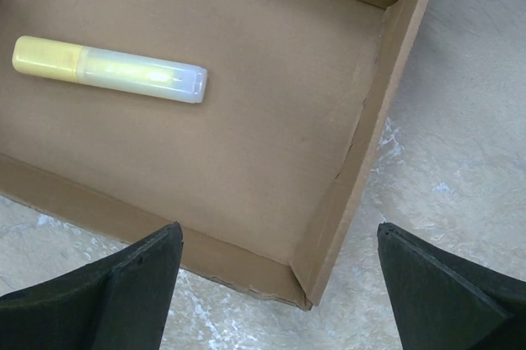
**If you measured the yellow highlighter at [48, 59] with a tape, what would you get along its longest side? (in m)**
0.118 m

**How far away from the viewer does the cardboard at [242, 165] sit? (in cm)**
23.3 cm

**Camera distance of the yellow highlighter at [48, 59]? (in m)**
0.220 m

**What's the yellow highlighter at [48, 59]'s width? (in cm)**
2.2 cm

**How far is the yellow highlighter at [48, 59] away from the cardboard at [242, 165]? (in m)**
0.134 m

